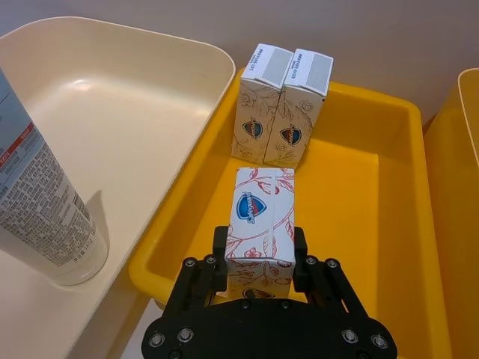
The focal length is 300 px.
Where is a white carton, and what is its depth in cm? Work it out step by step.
Pixel: (261, 221)
Opposite edges: (227, 233), (293, 233)
Span in the image = 293 - 227 = 66 px
True span ≈ 3.4 cm
Depth = focal length × true span / span in the image = 300 × 3.4 / 66 = 15.5 cm
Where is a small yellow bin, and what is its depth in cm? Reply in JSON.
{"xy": [375, 224], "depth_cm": 27.7}
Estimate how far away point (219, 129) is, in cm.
24.6
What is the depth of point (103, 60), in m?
0.367
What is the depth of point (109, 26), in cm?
33.4
